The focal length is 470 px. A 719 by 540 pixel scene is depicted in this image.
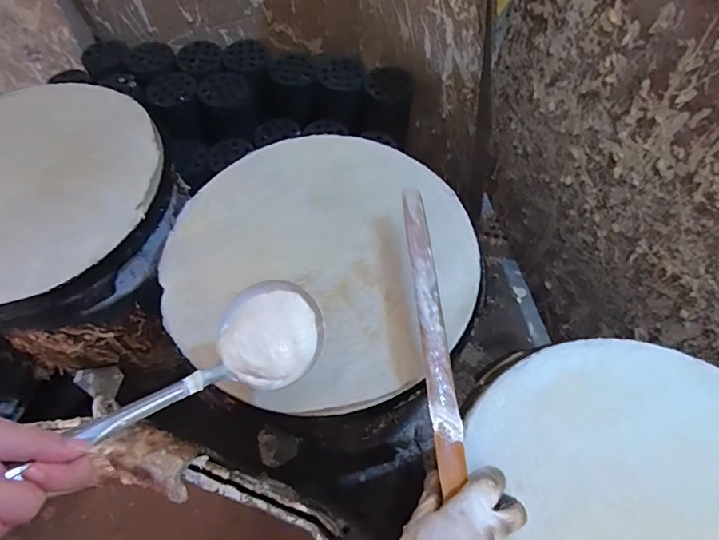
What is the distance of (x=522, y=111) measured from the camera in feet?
4.063

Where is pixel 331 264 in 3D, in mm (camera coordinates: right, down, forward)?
(-34, -7, 580)

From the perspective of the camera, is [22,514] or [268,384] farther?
[268,384]

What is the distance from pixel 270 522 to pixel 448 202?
0.998m

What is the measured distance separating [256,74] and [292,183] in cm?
47.3

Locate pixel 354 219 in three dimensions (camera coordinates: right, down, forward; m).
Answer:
(-0.007, -0.066, 0.613)

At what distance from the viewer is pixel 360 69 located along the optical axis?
0.980 meters

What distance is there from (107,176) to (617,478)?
709 mm

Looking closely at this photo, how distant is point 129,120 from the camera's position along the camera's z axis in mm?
702

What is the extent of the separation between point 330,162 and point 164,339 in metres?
0.435

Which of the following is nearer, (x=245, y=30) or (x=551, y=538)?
(x=551, y=538)

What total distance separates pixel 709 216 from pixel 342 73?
2.316 feet

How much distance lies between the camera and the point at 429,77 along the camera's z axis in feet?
3.583

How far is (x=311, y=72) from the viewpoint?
982 millimetres

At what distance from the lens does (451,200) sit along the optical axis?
24.70 inches

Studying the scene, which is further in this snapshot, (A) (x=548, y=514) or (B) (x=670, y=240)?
(B) (x=670, y=240)

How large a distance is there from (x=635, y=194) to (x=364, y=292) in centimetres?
61.0

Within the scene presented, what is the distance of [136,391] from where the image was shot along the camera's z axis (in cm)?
87.2

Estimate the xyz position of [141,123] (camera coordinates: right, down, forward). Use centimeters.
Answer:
(-32.2, -21.6, 69.8)

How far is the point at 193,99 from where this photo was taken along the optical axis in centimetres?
96.0

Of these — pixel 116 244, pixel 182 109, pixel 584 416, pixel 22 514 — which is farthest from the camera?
pixel 182 109

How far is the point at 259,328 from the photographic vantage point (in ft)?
1.383

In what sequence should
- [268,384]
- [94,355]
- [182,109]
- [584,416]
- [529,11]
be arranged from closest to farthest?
[268,384] → [584,416] → [94,355] → [182,109] → [529,11]
